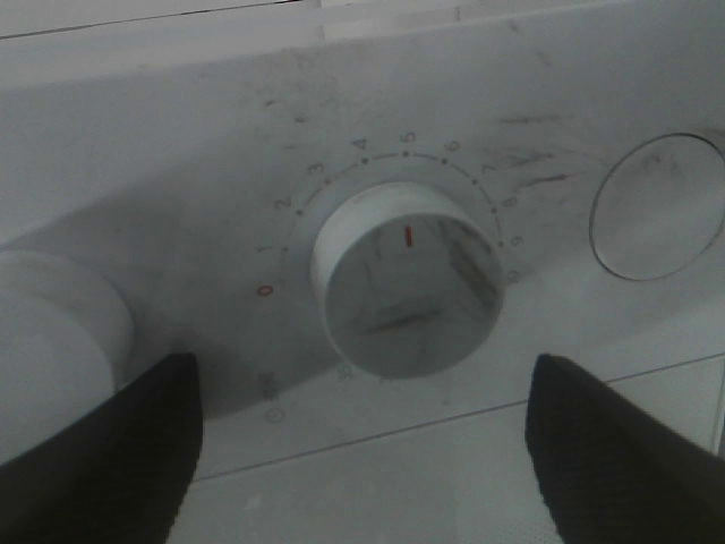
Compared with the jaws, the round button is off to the right.
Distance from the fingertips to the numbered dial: 3.1 cm.
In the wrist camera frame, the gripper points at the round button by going up.
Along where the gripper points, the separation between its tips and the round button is 2.3 cm.
